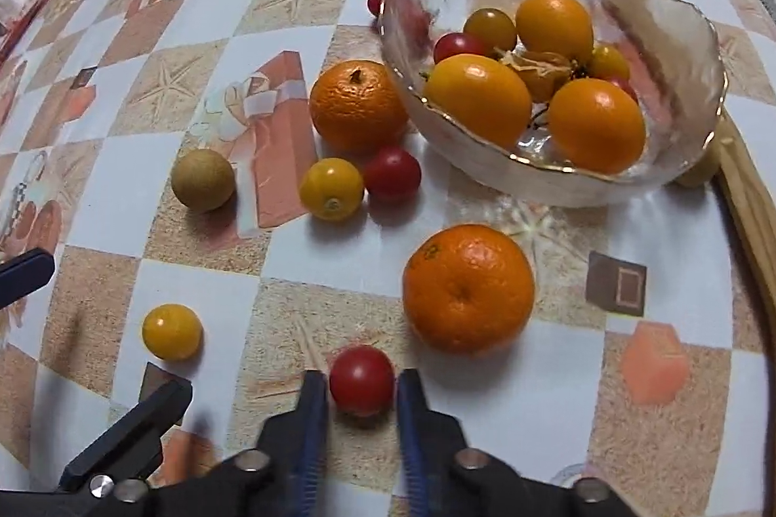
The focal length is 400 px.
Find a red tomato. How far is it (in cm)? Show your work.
Location: (363, 374)
Endpoints: (361, 345), (361, 415)
Span in pixels = 415 - 345 = 70 px
True span ≈ 2.1 cm
Depth = focal length * true span / span in pixels = 400 * 2.1 / 70 = 12.0 cm
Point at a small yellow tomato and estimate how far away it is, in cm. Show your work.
Location: (330, 187)
Endpoints: (299, 189), (363, 189)
Span in pixels = 363 - 299 = 64 px
True span ≈ 2.2 cm
Depth = focal length * true span / span in pixels = 400 * 2.2 / 64 = 13.8 cm
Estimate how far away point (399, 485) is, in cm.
12.0
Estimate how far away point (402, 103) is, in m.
0.13
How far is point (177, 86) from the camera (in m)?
0.19
